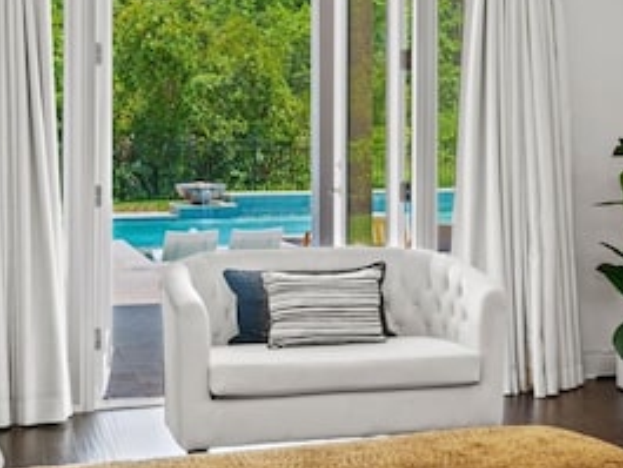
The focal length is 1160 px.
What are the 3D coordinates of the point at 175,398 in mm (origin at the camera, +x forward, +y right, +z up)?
(4243, -488, -585)

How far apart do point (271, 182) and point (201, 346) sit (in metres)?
7.76

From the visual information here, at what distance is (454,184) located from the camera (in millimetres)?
5810

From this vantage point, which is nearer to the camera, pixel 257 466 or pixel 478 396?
pixel 257 466

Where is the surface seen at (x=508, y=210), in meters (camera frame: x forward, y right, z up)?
(5.73, 0.98, 0.12)

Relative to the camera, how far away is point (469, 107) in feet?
18.7

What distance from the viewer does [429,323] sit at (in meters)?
4.87

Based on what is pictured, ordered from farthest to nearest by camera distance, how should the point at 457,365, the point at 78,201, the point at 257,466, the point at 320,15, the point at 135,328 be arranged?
1. the point at 320,15
2. the point at 135,328
3. the point at 78,201
4. the point at 457,365
5. the point at 257,466

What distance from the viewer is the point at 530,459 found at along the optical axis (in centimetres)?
236

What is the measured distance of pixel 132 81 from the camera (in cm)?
1152

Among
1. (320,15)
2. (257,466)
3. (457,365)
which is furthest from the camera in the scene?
(320,15)

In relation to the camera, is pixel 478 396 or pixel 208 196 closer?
pixel 478 396

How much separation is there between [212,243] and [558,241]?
3216mm

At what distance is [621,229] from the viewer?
238 inches

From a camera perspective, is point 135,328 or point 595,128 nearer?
point 595,128

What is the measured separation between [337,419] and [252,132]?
7750mm

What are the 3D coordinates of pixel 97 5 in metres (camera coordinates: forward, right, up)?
(5.29, -0.99, 1.05)

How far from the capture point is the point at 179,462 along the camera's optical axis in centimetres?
236

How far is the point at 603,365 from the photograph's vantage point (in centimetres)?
604

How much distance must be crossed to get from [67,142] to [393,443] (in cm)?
322

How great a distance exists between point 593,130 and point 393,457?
3.93 metres

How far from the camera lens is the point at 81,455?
4702 mm

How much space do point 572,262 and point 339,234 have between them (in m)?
1.21
